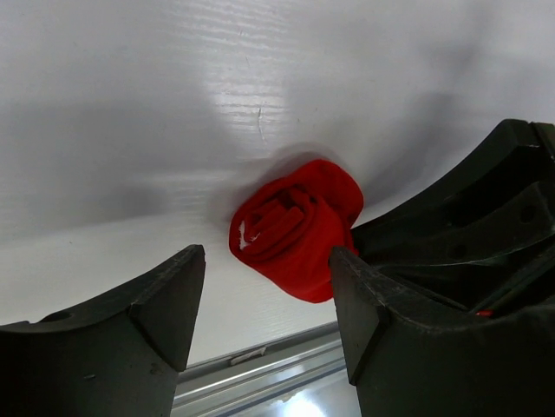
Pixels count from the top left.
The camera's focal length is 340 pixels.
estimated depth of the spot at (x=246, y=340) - 263 mm
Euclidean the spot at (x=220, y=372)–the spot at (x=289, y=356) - 70 mm
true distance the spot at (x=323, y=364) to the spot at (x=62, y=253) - 294 mm
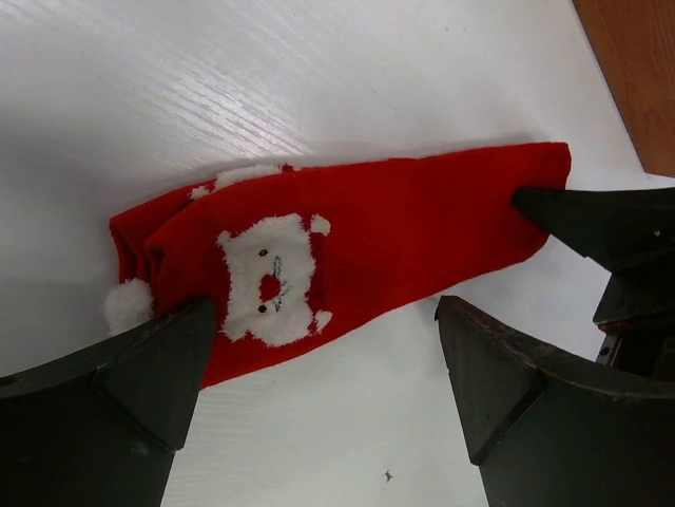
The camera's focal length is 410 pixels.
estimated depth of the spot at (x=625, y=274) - 239 mm
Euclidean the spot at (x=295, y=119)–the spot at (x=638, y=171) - 348 mm
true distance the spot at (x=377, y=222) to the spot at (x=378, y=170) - 22 mm
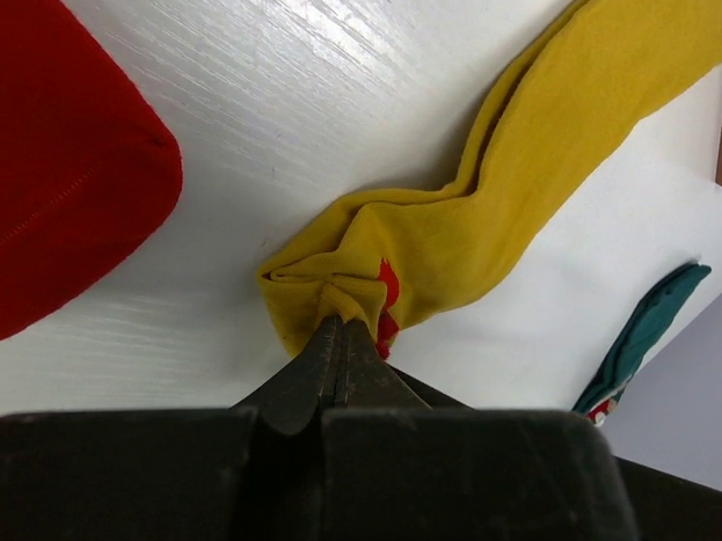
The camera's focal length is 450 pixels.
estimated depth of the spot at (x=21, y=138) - 84 mm
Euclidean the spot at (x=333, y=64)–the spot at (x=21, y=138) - 71 mm
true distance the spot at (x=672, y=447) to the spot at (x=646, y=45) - 659 mm
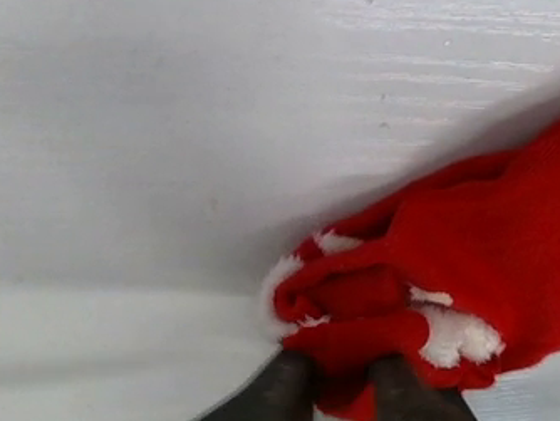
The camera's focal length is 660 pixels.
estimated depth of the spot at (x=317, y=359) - 136 mm
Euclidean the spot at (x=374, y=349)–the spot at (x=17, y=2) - 90 mm
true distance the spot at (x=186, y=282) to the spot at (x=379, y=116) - 59 mm
